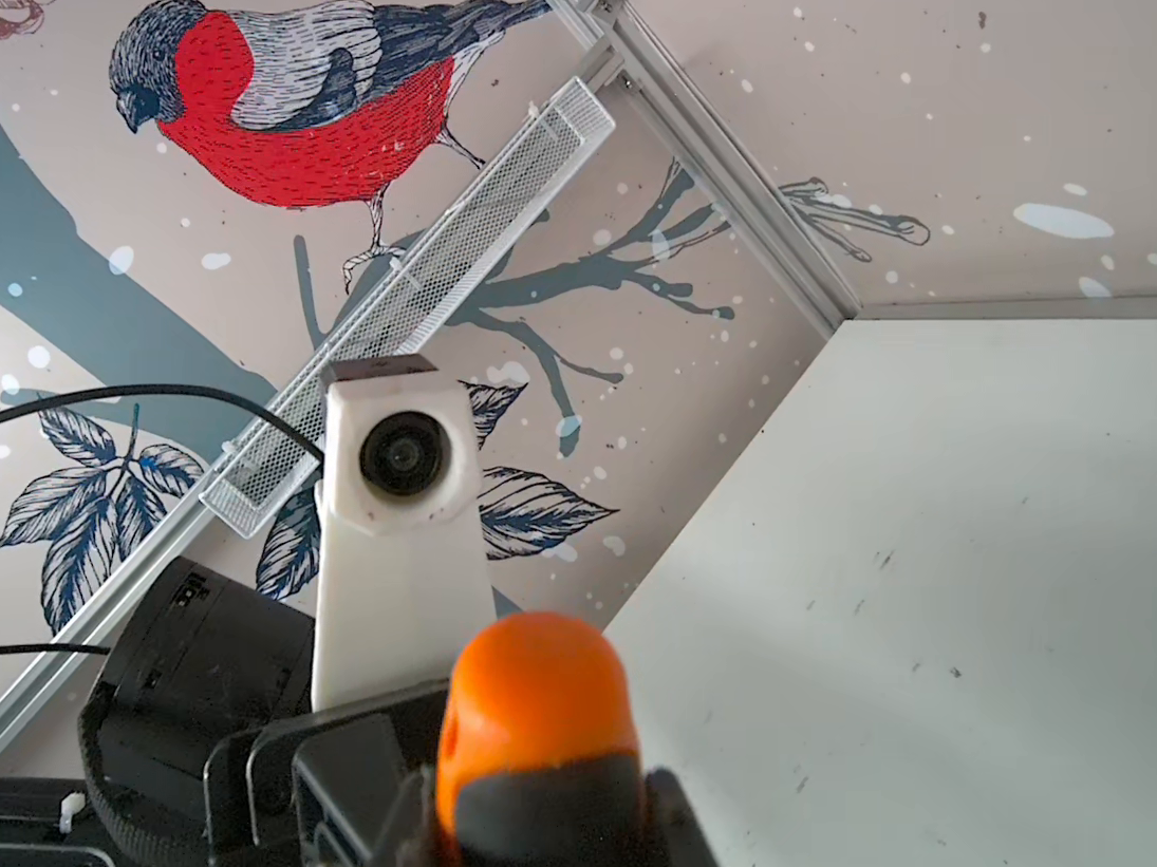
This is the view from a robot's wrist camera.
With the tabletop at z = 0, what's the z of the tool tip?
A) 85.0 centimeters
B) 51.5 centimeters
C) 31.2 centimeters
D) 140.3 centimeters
C
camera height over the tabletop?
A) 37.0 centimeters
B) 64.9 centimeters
A
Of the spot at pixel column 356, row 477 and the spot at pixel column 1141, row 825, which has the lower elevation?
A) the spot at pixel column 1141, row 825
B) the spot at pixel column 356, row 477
A
